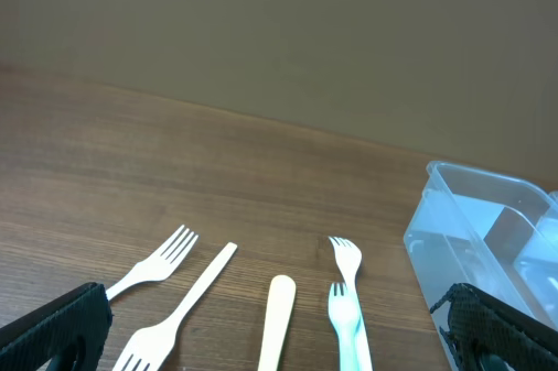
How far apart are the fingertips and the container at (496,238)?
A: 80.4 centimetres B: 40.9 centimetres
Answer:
B
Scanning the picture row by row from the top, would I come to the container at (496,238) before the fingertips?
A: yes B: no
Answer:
A
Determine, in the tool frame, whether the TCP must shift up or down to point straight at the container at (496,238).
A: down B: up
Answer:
A
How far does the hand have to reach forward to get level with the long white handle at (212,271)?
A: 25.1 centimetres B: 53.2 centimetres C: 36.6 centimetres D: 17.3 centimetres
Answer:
D
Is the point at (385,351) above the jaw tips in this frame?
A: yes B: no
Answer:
B
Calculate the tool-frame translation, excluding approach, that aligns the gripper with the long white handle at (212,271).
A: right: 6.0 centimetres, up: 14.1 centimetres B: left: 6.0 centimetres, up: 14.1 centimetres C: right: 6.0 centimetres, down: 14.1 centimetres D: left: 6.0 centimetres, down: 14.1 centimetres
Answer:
D
